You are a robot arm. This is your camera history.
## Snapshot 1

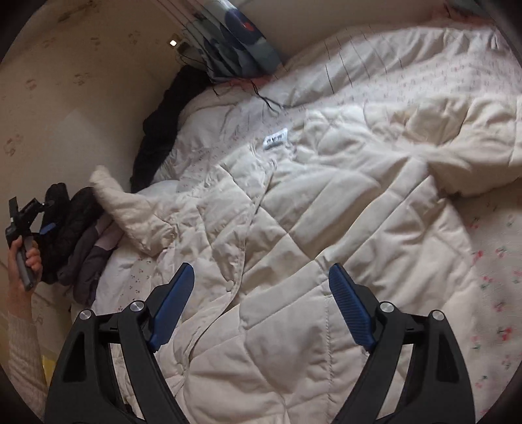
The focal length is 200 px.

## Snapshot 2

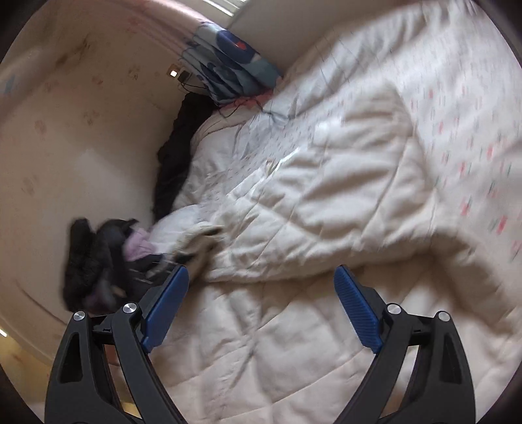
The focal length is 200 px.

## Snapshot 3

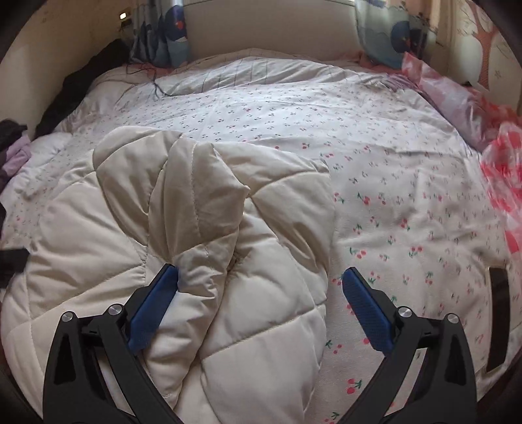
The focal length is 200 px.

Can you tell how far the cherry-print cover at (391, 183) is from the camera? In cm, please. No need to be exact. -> ~25 centimetres.
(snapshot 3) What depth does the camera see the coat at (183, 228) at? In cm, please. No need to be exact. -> ~13 centimetres.
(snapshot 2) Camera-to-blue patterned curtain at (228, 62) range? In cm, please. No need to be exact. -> ~72 centimetres.
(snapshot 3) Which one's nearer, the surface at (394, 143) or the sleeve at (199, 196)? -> The sleeve at (199, 196).
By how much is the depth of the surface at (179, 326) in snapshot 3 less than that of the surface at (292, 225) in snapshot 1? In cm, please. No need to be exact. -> 14 centimetres.
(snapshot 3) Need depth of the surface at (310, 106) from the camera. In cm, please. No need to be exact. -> ~44 centimetres.
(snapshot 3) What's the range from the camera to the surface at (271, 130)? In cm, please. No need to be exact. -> ~35 centimetres.
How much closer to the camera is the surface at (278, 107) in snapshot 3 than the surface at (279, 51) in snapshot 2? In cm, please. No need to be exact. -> 28 centimetres.
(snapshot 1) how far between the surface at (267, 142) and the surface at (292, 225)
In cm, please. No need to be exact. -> ~28 centimetres.
